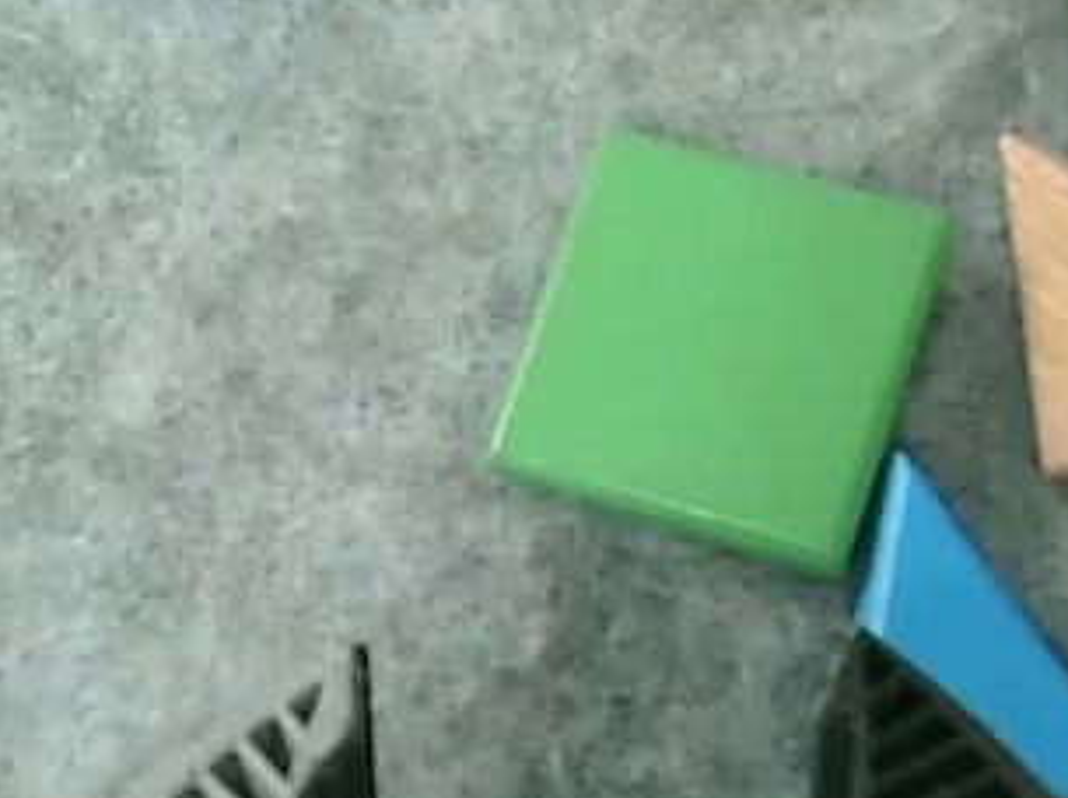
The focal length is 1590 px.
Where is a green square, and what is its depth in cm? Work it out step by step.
Pixel: (737, 306)
Edge pixels: (552, 285), (898, 398)
Size in pixels = √((898 − 552)² + (398 − 285)²) = 364 px
Physical size ≈ 3.1 cm
Depth = focal length × physical size / size in pixels = 1590 × 3.1 / 364 = 13.5 cm
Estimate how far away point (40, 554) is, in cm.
14.6
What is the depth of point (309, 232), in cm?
15.0
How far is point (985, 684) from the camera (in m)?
0.13
